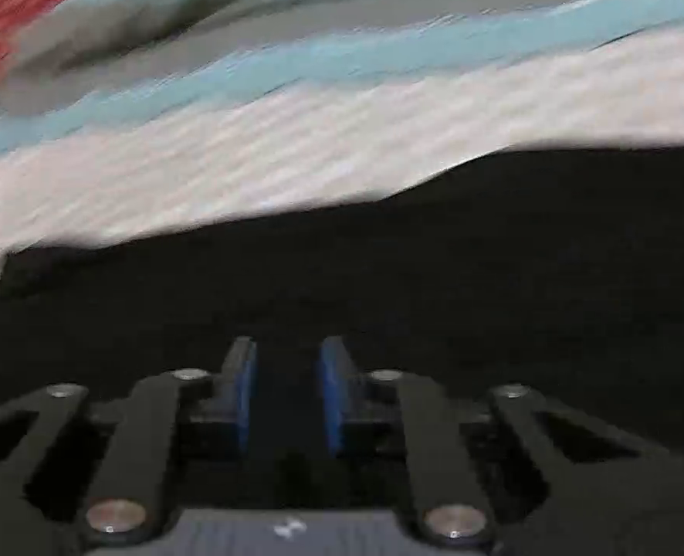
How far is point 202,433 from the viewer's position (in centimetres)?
8.9

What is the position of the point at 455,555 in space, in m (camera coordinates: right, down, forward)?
(0.012, 0.029, 0.055)

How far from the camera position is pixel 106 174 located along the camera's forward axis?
47.2cm

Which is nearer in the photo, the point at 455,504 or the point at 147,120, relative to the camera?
the point at 455,504

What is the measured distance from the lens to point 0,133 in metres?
0.70

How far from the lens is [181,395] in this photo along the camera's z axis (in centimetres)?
9.0

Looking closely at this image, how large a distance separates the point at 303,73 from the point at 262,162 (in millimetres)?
132

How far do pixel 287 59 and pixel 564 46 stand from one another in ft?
0.86

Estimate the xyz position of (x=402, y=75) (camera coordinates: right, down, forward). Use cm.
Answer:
(5.0, -15.9, 43.6)

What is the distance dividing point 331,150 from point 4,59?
2.299 ft

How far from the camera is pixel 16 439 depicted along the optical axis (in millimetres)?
74

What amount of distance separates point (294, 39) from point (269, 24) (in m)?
0.07

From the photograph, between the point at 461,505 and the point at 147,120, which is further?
the point at 147,120

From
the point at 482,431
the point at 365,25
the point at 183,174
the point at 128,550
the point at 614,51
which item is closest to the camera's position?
the point at 128,550

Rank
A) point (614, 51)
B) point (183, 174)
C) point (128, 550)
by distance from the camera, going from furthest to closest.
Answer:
point (183, 174), point (614, 51), point (128, 550)

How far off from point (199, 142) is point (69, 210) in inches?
4.96

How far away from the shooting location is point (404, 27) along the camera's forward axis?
492 mm

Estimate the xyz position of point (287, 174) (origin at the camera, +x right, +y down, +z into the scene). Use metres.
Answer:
(-0.036, -0.069, 0.384)

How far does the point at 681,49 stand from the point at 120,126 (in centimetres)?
51.1

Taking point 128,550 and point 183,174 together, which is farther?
point 183,174

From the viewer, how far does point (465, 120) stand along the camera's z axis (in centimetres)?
36.3

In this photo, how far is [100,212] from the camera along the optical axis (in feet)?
1.39

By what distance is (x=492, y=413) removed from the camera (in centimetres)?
8.9
